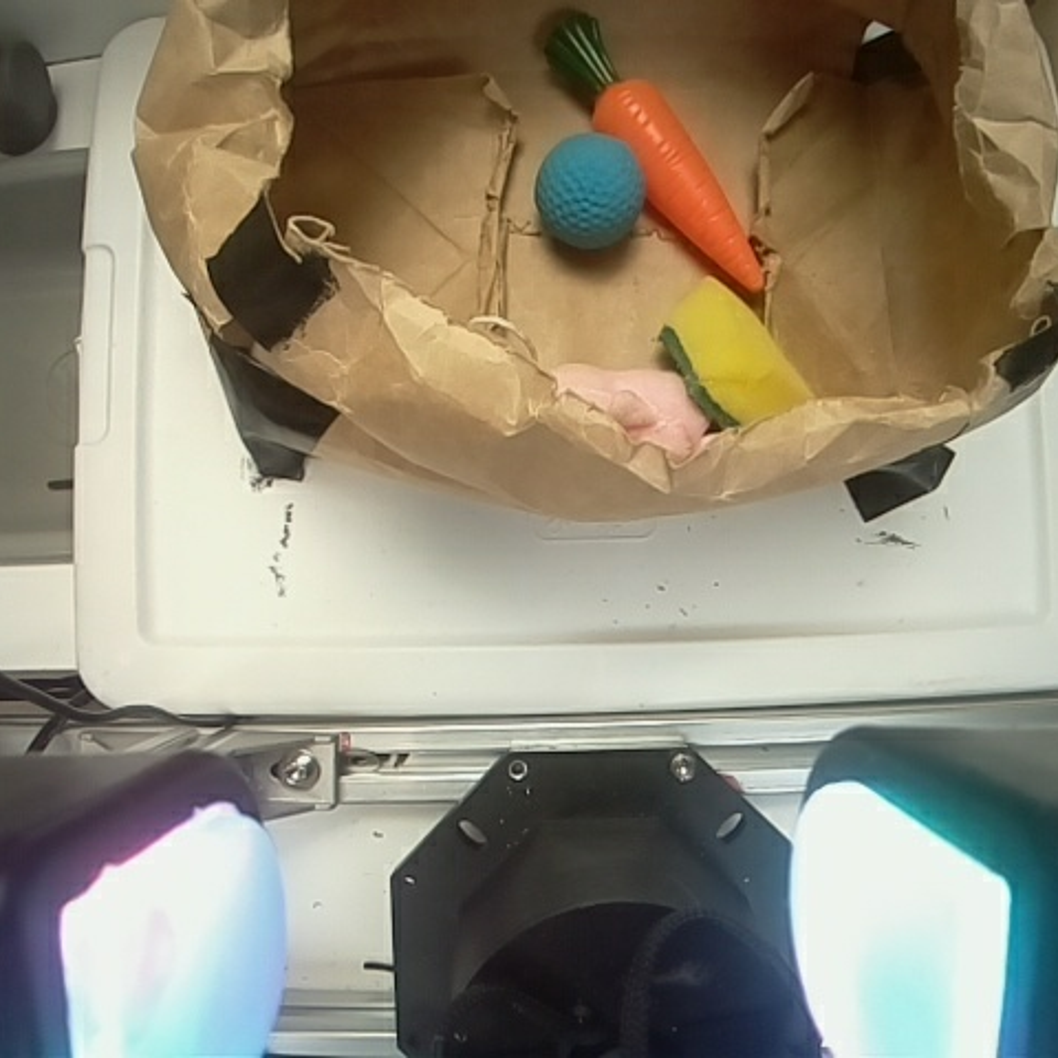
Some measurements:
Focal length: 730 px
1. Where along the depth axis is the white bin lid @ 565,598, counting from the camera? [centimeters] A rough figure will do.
roughly 28 centimeters
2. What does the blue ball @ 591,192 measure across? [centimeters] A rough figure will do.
roughly 4 centimeters
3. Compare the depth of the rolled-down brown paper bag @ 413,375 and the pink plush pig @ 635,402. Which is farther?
the pink plush pig
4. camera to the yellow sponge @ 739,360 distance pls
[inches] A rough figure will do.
roughly 10 inches
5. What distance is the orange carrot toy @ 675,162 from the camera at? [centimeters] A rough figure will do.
roughly 27 centimeters
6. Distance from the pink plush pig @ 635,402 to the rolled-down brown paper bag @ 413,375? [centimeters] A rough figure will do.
roughly 10 centimeters
